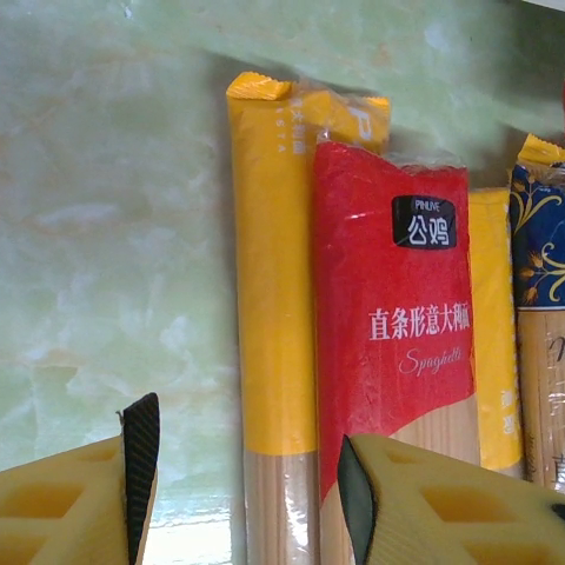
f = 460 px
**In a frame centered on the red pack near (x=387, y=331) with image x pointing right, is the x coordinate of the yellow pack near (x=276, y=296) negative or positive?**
Negative

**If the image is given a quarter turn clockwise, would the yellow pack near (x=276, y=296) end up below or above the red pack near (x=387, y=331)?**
Above

